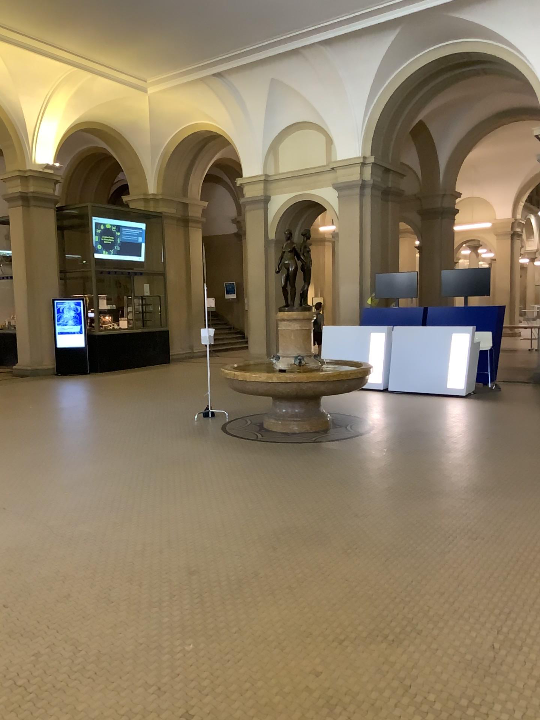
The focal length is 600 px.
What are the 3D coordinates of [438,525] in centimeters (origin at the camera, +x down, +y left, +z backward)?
(122, -119, -419)

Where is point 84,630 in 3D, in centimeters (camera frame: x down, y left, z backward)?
(137, 91, -294)

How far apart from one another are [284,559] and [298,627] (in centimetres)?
78

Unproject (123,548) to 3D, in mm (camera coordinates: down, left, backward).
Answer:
(1285, 949, -3912)

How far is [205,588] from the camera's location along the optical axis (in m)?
3.36

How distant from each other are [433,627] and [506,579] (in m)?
0.72

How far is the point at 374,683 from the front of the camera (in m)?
2.50

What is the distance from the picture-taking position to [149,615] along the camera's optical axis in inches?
121

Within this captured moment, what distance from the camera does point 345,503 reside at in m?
4.69

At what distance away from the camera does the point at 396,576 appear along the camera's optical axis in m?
3.45

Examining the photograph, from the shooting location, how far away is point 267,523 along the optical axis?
14.2 ft

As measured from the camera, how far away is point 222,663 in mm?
2654

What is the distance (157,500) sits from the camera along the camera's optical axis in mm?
4820

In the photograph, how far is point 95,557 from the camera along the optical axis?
149 inches
